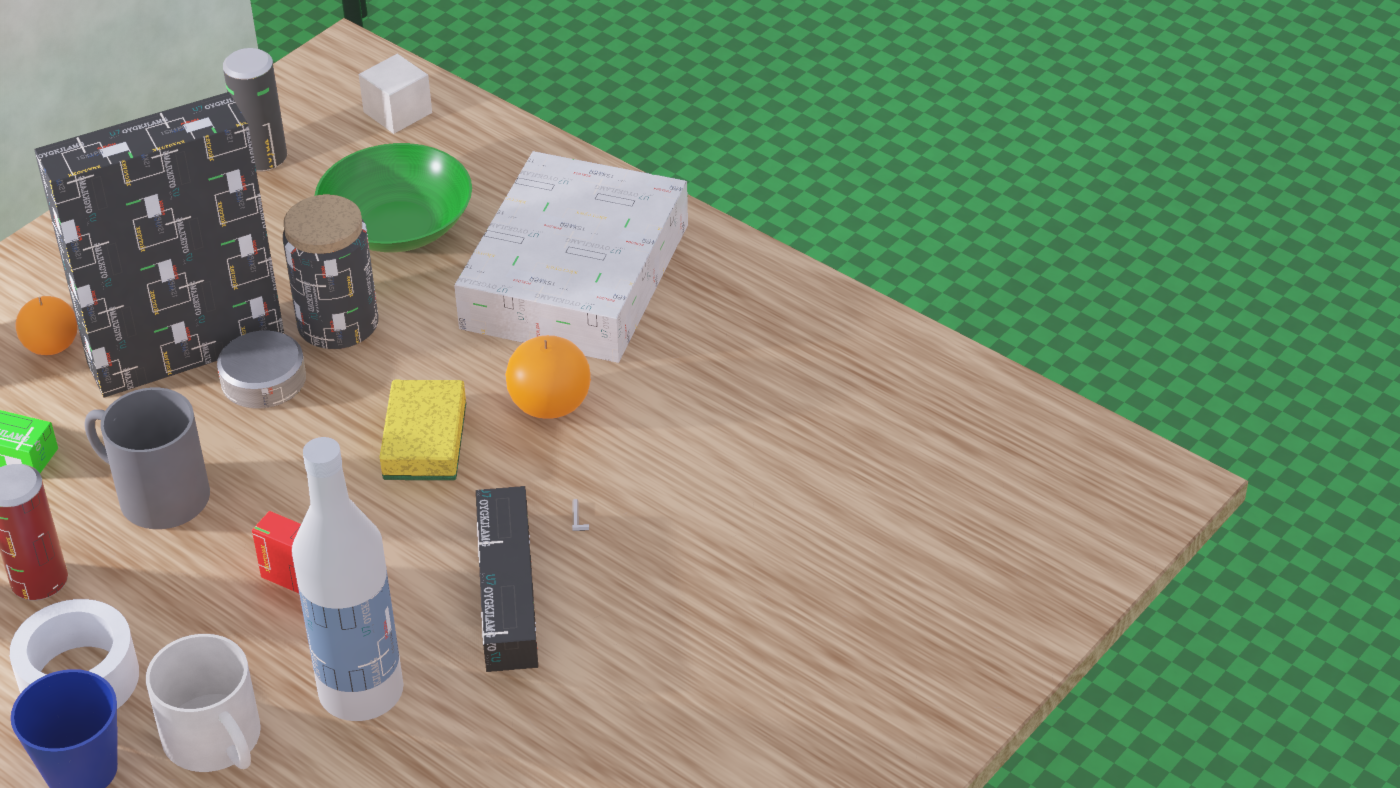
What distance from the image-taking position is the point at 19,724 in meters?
2.177

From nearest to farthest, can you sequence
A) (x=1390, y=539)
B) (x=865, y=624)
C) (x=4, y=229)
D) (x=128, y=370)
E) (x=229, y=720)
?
(x=229, y=720) < (x=865, y=624) < (x=128, y=370) < (x=4, y=229) < (x=1390, y=539)

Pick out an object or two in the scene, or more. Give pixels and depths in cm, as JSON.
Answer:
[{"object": "hex key", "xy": [576, 517], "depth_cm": 243.1}, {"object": "box", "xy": [573, 255], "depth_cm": 261.8}]

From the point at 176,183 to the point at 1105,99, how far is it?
2183mm

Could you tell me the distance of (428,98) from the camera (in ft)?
9.432

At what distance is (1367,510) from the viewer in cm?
357.6

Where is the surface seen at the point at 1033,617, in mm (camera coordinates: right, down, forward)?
(304, 204, 2339)

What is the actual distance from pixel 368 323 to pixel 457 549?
1.025 ft

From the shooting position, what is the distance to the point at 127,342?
253.3 cm

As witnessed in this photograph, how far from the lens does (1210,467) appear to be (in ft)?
8.113

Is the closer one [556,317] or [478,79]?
[556,317]

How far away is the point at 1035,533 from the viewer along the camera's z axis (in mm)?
2414

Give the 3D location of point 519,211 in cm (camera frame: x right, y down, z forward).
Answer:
(-18.8, -19.0, 267.0)

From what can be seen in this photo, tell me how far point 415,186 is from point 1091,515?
2.746ft

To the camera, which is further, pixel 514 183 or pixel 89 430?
pixel 514 183

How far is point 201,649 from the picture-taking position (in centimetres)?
224.1

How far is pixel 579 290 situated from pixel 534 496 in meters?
0.238

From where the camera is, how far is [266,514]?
2.356 meters
